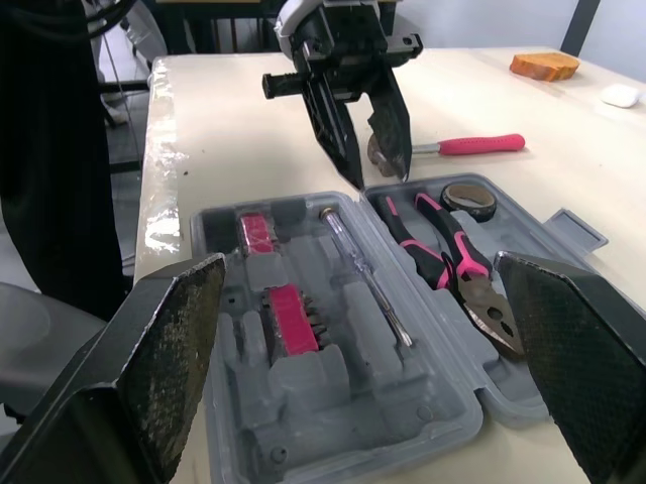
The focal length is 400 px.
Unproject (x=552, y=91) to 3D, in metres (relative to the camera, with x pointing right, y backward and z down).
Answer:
(0.340, -0.589, -0.225)

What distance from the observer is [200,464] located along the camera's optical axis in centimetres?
17.0

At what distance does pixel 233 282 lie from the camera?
23.9 cm

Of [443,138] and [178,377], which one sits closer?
[178,377]

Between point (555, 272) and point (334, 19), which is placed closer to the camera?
point (555, 272)

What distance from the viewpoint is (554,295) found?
0.076 metres

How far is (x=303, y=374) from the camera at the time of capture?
192 mm

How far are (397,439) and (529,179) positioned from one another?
291 millimetres

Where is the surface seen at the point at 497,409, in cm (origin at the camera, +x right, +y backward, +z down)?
(8.0, -18.4, 8.0)

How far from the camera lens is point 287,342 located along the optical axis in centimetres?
20.1

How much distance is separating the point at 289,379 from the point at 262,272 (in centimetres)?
7.1

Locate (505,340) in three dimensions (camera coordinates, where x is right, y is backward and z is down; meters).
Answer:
(0.095, -0.208, 0.053)

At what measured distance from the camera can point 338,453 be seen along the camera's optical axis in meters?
0.167

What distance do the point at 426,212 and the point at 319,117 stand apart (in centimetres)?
10.8

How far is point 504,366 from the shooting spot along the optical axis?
0.201 metres

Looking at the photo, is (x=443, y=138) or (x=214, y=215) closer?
(x=214, y=215)

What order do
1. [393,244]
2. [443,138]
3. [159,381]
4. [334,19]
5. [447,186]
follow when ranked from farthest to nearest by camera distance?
[443,138]
[447,186]
[393,244]
[334,19]
[159,381]

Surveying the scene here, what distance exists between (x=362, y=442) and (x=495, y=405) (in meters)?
0.065

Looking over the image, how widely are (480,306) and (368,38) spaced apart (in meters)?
0.166

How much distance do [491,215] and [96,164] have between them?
774 mm

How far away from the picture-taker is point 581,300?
0.068m

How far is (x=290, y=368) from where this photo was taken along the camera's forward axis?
193mm

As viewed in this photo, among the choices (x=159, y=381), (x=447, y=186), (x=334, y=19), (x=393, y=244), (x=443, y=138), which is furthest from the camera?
(x=443, y=138)
